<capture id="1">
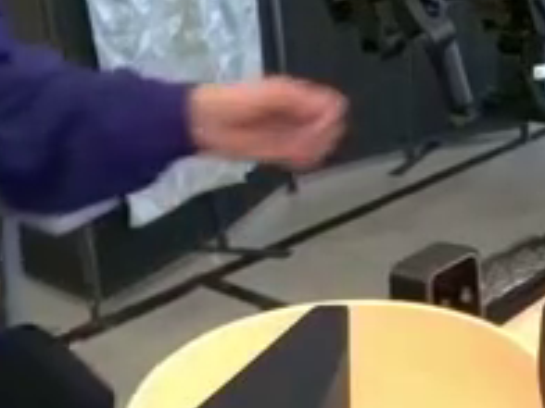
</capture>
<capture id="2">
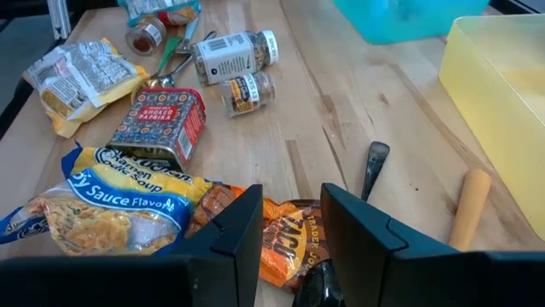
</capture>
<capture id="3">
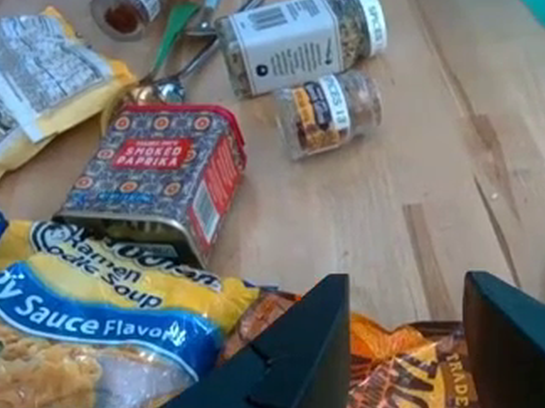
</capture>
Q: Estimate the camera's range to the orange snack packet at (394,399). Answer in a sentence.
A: Relative to the camera, the orange snack packet at (394,399) sits at a depth of 0.7 feet.
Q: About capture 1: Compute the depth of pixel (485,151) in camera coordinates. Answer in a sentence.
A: The range from the camera to pixel (485,151) is 11.9 feet.
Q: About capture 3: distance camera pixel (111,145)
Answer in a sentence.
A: The distance between the lens and pixel (111,145) is 1.0 feet.
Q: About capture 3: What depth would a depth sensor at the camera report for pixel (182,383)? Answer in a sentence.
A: In camera coordinates, pixel (182,383) has a depth of 0.7 feet.
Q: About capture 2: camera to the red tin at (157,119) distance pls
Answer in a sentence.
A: Seen from the camera, the red tin at (157,119) lies at a depth of 0.9 feet.
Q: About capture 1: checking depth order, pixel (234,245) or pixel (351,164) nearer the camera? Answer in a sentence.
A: From the camera's viewpoint, the closer of pixel (234,245) and pixel (351,164) is pixel (234,245).
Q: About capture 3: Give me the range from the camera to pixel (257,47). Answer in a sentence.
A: In camera coordinates, pixel (257,47) has a depth of 1.1 feet.
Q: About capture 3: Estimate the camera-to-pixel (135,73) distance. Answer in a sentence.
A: Seen from the camera, pixel (135,73) lies at a depth of 1.4 feet.
